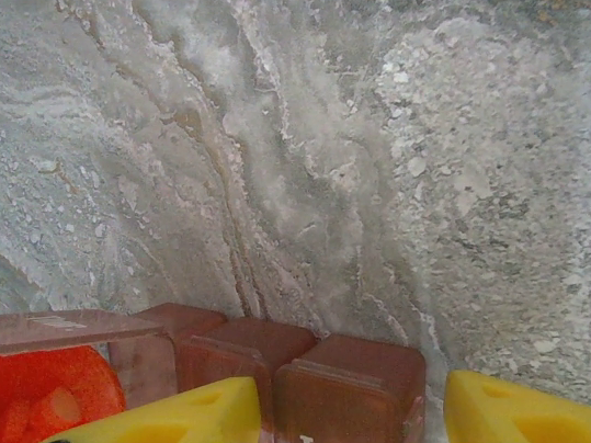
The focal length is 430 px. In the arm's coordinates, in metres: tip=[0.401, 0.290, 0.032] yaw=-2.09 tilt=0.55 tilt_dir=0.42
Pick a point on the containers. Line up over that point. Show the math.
Containers: at (345, 408)
Going straight down, the gripper lands at: (351, 393)
Error right in the picture ~ 0.003 m
Error up in the picture ~ 0.001 m
Picture right, in the arm's axes = (cos(yaw), sin(yaw)) = (cos(-2.09), sin(-2.09)) = (-0.496, -0.868)
Picture up, in the arm's axes = (-sin(yaw), cos(yaw)) = (0.868, -0.496)
Move = error right * picture right + error up * picture up = 0.003 * (-0.496, -0.868) + 0.001 * (0.868, -0.496) = (-0.001, -0.003) m
Target = tip + move = (0.401, 0.290) + (-0.001, -0.003) = (0.400, 0.287) m
Length of the move = sqrt((-0.001)**2 + (-0.003)**2) = 0.003 m
Lined up to begin with (within 0.02 m)? 0.003 < 0.02, so yes
